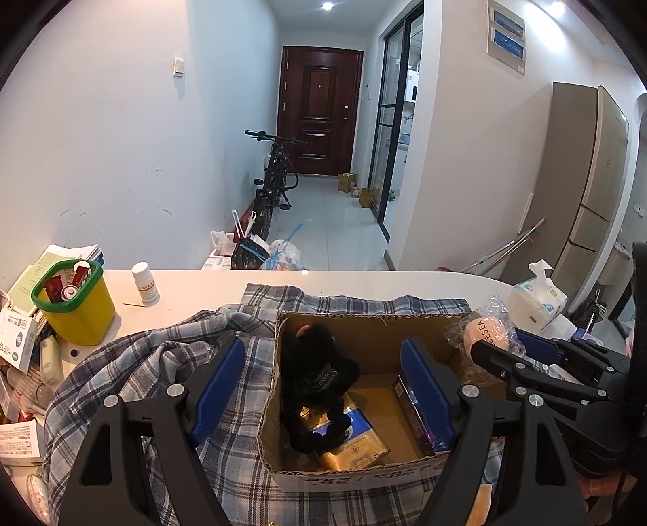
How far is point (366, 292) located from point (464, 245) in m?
1.446

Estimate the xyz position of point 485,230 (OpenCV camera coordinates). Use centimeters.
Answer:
(111.6, -29.5, 142.9)

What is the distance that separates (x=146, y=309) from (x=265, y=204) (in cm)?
156.1

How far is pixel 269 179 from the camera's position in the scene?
5.935 feet

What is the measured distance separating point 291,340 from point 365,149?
3281mm

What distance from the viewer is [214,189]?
1464mm

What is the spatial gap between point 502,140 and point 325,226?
1681 mm

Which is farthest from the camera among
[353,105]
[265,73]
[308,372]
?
[353,105]

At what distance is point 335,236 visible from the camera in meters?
2.145

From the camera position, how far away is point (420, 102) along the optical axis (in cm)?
114.9

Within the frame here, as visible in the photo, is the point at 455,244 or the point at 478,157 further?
the point at 455,244

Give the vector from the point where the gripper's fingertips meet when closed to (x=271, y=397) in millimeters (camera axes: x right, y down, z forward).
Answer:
(-33, 45, 13)

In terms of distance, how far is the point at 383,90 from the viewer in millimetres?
2095

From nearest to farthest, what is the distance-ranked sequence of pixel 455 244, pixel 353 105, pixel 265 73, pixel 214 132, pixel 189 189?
1. pixel 189 189
2. pixel 214 132
3. pixel 455 244
4. pixel 265 73
5. pixel 353 105

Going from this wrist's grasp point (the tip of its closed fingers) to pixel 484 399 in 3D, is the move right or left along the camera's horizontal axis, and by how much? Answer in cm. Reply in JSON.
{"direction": "right", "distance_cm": 5.7}

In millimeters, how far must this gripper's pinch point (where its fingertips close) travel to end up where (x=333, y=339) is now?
83

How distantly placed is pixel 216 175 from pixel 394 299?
1.508 metres

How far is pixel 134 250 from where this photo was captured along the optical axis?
72.2 centimetres

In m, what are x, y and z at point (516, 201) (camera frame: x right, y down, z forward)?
(1.339, -0.497, 1.290)

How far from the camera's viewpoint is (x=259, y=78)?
6.273ft

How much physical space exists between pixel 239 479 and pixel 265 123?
3185 mm

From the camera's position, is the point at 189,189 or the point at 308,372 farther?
the point at 189,189

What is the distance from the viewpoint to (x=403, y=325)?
0.213 meters

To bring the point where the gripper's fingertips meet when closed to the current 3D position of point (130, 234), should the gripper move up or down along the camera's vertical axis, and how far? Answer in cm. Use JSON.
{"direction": "up", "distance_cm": 17.2}

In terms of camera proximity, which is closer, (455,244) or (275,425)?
(275,425)

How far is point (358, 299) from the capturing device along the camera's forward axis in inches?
14.43

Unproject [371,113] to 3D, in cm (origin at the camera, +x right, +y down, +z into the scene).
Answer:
(60.3, -199.2, 259.1)
